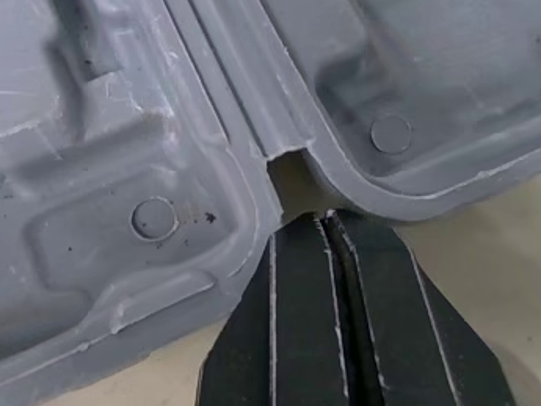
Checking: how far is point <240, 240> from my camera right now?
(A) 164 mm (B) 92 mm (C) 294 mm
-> (B) 92 mm
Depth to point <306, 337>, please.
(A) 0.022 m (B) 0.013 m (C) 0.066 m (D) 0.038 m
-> (C) 0.066 m
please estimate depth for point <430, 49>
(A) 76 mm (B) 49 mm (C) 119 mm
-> (C) 119 mm
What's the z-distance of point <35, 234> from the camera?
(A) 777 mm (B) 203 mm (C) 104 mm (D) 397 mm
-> (C) 104 mm
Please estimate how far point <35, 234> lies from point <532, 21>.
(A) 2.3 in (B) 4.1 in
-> (B) 4.1 in
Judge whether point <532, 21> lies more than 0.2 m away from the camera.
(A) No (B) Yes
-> (A) No
